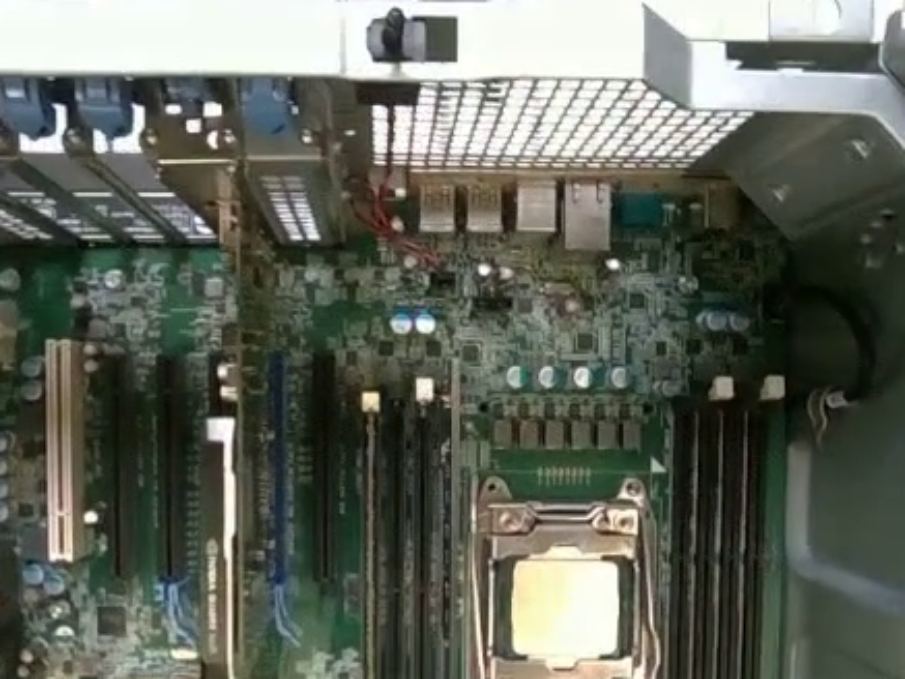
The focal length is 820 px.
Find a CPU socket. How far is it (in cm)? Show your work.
Position in the image: (568, 630)
Endpoints: (479, 602), (653, 602)
Size in pixels = 653 - 479 = 174 px
Real size: about 7.0 cm
Distance from the camera = focal length * real size / size in pixels = 820 * 7.0 / 174 = 33.0 cm
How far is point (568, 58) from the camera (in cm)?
17.3
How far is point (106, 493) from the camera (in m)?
0.326
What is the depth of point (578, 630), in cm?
32.5
